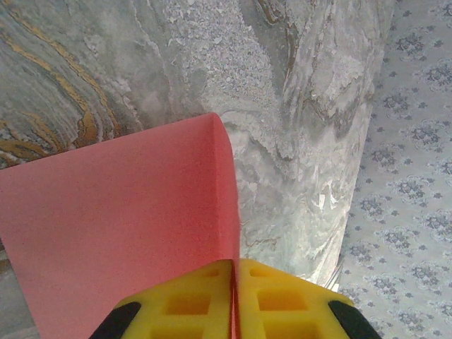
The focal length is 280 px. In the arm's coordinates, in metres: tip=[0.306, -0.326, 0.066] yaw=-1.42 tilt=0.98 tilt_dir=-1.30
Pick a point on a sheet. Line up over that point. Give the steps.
Sheet: pixel (127, 226)
Going straight down, the gripper lands at: (148, 234)
Error right in the picture: about -0.008 m
Error up in the picture: about 0.007 m
Picture right, in the arm's axes = (cos(yaw), sin(yaw)) = (cos(-1.42), sin(-1.42)) = (0.150, -0.989)
Picture up, in the arm's axes = (-sin(yaw), cos(yaw)) = (0.989, 0.150)
Move = error right * picture right + error up * picture up = -0.008 * (0.150, -0.989) + 0.007 * (0.989, 0.150) = (0.006, 0.009) m
Goal = tip + move = (0.306, -0.326) + (0.006, 0.009) = (0.312, -0.317) m
Length of the move = sqrt(0.006^2 + 0.009^2) = 0.011 m
Lined up already (within 0.02 m)? 0.011 < 0.02, so yes
